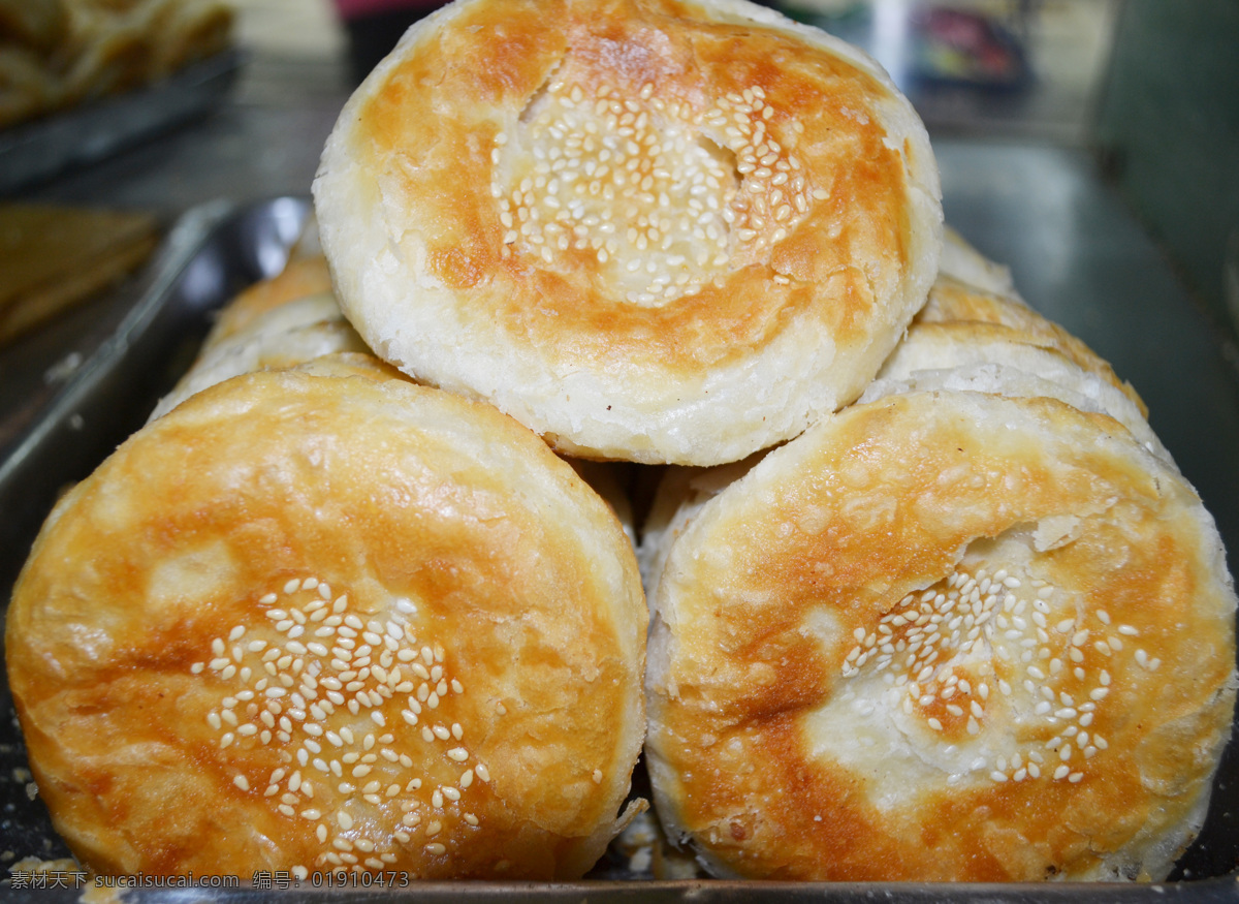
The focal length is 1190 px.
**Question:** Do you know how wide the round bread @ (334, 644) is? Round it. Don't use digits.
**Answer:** ten centimetres

